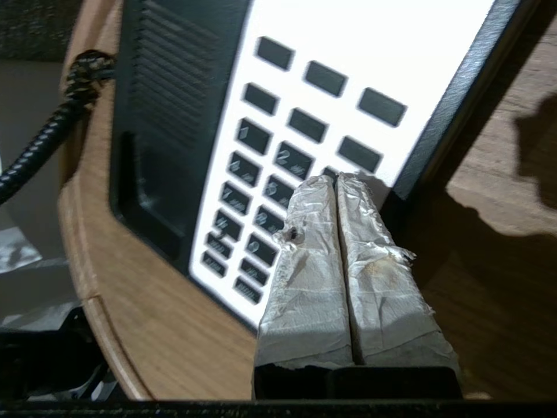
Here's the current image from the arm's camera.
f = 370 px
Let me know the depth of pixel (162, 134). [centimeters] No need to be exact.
18 centimeters
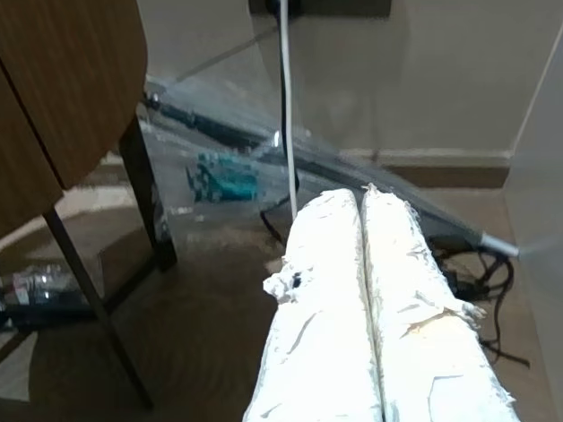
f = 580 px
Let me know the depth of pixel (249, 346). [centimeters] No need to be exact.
78 centimeters
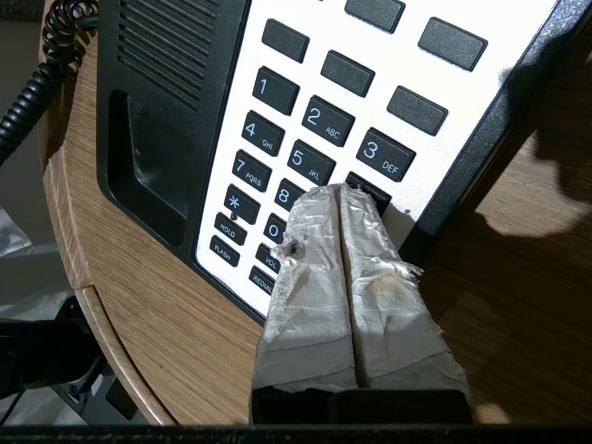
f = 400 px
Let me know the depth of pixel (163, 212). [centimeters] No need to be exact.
19 centimeters
